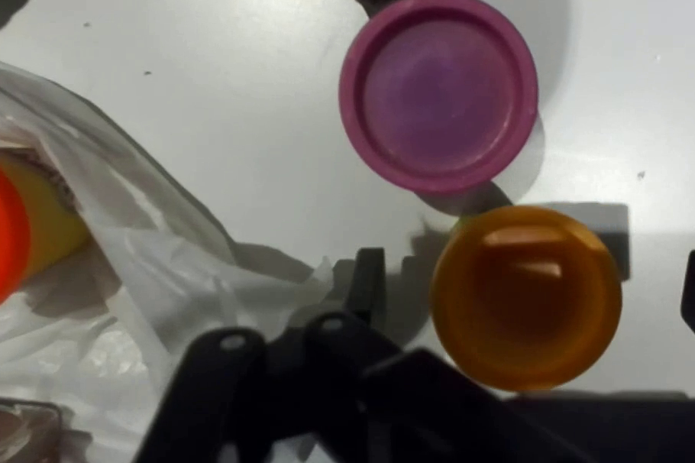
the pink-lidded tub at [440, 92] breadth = 5.1 centimeters.
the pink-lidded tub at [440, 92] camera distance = 14.5 centimeters.
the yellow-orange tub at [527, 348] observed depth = 15.4 centimeters.
